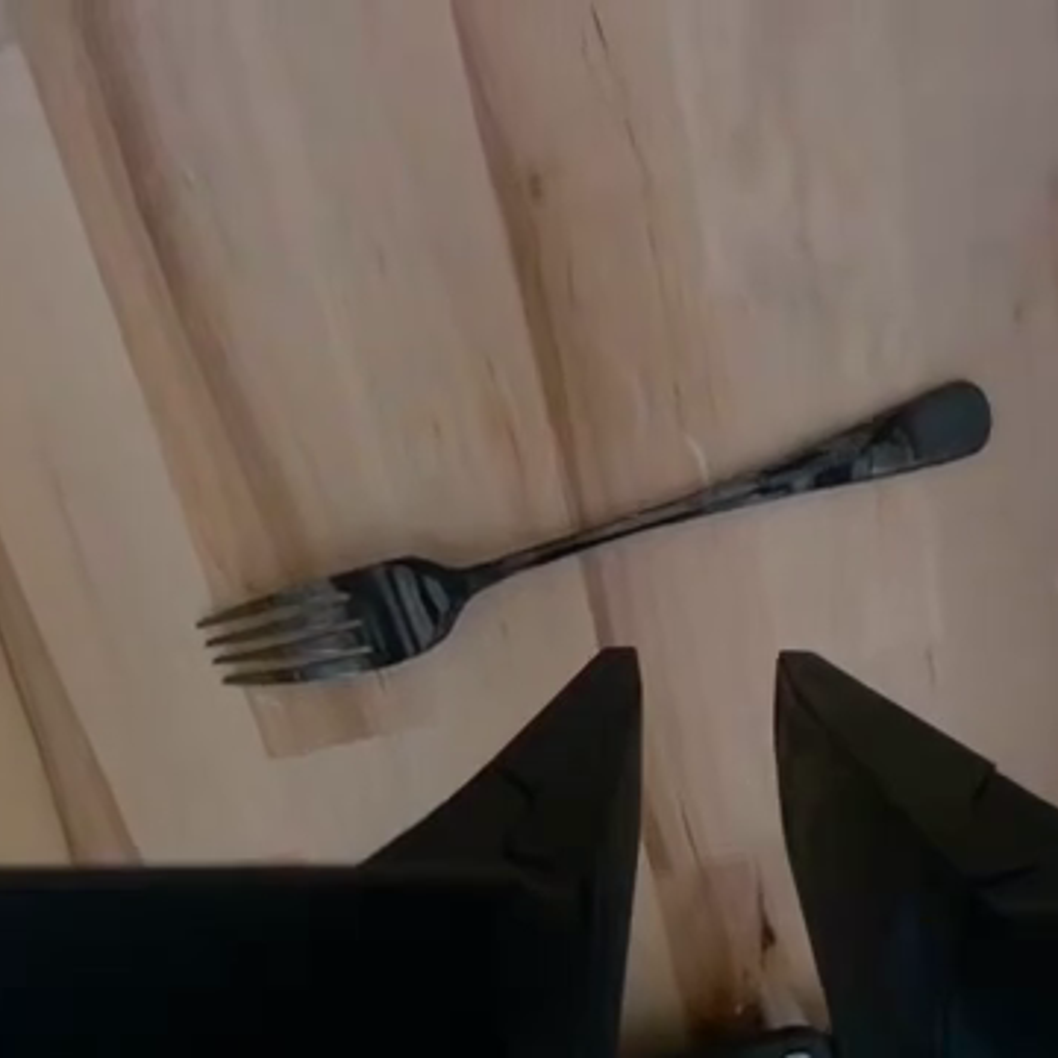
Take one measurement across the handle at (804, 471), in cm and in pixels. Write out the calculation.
Actual span ≈ 13.5 cm
Edge pixels: (475, 581), (988, 410)
Apparent span = √((988 - 475)² + (581 - 410)²) = 541 px
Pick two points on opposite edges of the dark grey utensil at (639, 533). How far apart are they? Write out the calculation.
Actual span ≈ 20.3 cm
Edge pixels: (218, 663), (988, 426)
Apparent span = √((988 - 218)² + (663 - 426)²) = 806 px
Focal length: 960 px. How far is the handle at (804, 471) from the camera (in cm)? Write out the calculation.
Distance from the camera = focal length · actual span / apparent span = 960 · 13.5 / 541 = 24.0 cm
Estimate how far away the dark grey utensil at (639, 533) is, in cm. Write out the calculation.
Distance from the camera = focal length · actual span / apparent span = 960 · 20.3 / 806 = 24.2 cm
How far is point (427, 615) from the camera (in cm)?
22.8
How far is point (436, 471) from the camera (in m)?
0.233
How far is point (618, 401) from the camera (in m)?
0.232
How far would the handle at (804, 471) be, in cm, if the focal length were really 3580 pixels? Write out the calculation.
Distance from the camera = focal length · actual span / apparent span = 3580 · 13.5 / 541 = 89.3 cm
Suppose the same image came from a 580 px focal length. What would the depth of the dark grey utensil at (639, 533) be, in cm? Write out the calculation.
Distance from the camera = focal length · actual span / apparent span = 580 · 20.3 / 806 = 14.6 cm
